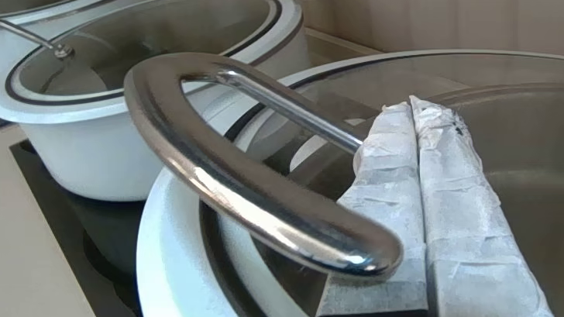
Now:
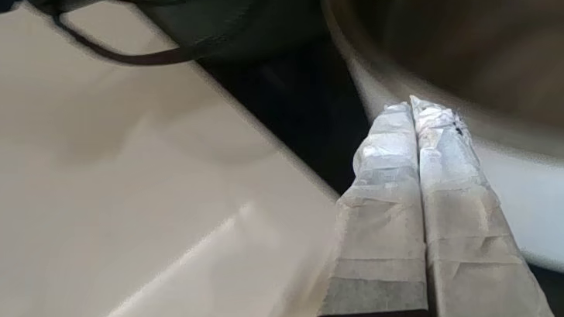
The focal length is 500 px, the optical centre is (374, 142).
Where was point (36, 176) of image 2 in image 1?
out of view
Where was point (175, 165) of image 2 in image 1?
out of view
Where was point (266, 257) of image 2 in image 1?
out of view
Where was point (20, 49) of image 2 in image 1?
out of view
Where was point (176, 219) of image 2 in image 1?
out of view
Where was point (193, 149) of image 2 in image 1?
out of view
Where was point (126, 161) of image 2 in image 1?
out of view
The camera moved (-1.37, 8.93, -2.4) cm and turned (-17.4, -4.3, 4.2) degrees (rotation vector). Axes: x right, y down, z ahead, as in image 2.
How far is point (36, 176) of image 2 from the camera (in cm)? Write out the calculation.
In image 1: out of view, so can't triangulate
Depth: about 41.0 cm
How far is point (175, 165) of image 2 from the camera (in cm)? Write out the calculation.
In image 1: out of view, so can't triangulate
Depth: about 37.7 cm
